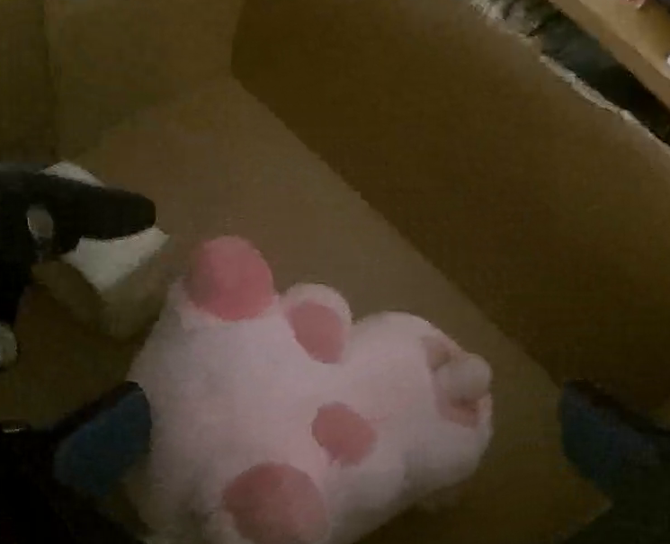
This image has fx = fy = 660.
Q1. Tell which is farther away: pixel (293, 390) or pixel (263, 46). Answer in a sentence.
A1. Comparing pixel (263, 46) and pixel (293, 390), the more distant object is pixel (263, 46).

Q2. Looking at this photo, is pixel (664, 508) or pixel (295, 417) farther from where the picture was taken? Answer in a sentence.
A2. When pixel (664, 508) and pixel (295, 417) are compared by camera distance, the farther is pixel (295, 417).

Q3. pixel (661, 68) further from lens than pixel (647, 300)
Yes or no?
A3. yes

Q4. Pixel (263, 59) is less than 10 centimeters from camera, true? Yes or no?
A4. no

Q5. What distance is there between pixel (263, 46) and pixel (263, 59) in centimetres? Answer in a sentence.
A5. The distance from pixel (263, 46) to pixel (263, 59) is 0.7 centimeters.

